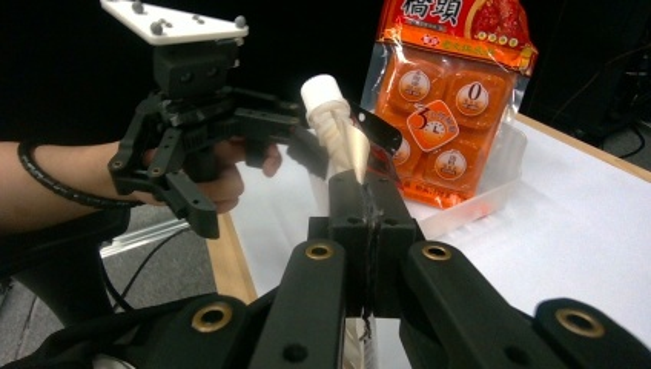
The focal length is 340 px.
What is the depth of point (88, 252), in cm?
43.3
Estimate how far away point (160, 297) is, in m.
1.177
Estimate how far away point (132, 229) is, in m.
1.440
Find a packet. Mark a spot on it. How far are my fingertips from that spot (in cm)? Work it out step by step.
Where the fingertips would meet: pixel (351, 203), depth ≈ 11.2 cm
Packet: pixel (450, 68), depth ≈ 38.5 cm
Ahead = object depth − fingertip depth = 38.5 − 11.2 = 27.3 cm
Right of the fingertips ≈ 13.7 cm
Down from the fingertips ≈ -14.0 cm
Distance = √(ahead² + right² + down²) = √(27.3² + 13.7² + (-14.0)²) = 33.6 cm
